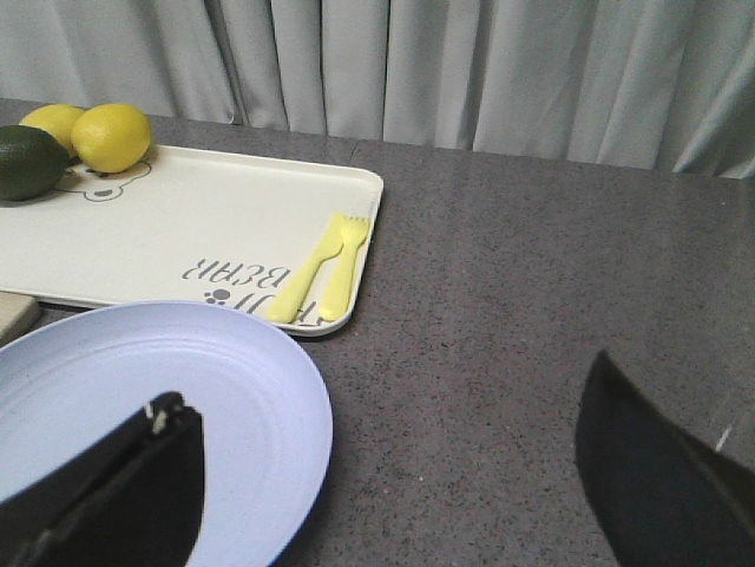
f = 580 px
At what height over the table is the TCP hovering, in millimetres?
202 millimeters.

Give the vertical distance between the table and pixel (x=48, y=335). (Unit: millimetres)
28 millimeters.

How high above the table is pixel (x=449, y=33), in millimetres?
134 millimeters.

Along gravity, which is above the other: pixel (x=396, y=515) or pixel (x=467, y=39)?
Pixel (x=467, y=39).

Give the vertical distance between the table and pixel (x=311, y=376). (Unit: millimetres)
29 millimeters.

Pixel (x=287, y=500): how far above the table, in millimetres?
16 millimeters.

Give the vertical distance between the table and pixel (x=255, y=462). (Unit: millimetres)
0 millimeters.

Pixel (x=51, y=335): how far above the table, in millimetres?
27 millimeters.

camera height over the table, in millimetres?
297 millimeters.

